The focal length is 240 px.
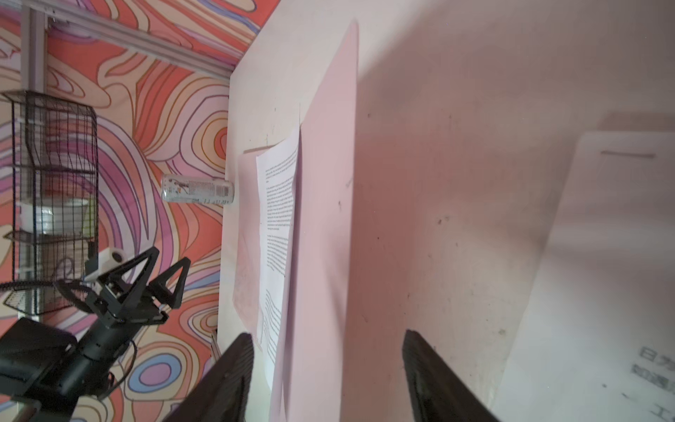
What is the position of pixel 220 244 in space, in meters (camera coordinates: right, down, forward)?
(-0.319, 0.097, 0.728)

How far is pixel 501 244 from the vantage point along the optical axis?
0.12 metres

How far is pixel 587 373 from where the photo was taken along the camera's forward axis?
0.10 m

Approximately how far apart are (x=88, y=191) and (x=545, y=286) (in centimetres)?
76.7

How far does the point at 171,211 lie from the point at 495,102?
734 mm

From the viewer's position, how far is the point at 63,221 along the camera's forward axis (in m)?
0.44

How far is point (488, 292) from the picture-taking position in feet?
0.42

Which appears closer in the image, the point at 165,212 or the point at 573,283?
the point at 573,283

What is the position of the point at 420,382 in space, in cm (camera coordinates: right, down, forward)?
(3.2, 5.3, 7.8)

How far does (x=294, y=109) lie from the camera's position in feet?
1.07

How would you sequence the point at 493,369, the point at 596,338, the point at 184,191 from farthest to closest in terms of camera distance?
the point at 184,191 > the point at 493,369 > the point at 596,338

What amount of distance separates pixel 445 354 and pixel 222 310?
2.001 ft

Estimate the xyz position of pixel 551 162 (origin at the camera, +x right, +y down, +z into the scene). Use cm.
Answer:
(10.4, -2.1, 10.9)

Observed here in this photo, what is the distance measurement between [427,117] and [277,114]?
26.9cm

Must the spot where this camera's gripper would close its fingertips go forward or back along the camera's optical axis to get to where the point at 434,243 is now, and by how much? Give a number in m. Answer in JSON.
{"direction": "forward", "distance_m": 0.059}

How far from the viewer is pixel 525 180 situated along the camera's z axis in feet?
0.38

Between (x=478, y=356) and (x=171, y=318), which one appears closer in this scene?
(x=478, y=356)

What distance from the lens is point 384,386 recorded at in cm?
18.3

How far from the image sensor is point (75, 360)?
322mm

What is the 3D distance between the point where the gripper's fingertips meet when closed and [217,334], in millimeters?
739

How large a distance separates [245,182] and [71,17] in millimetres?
495

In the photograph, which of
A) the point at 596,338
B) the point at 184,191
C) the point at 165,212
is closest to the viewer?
the point at 596,338

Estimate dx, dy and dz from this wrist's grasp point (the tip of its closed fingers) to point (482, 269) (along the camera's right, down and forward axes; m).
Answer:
(0.088, -0.020, 0.036)

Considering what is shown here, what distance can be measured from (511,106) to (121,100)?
766 millimetres

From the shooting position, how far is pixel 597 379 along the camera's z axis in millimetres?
95

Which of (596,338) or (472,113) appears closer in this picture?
(596,338)

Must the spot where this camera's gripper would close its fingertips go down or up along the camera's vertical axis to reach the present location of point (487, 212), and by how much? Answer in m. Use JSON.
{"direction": "up", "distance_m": 0.049}
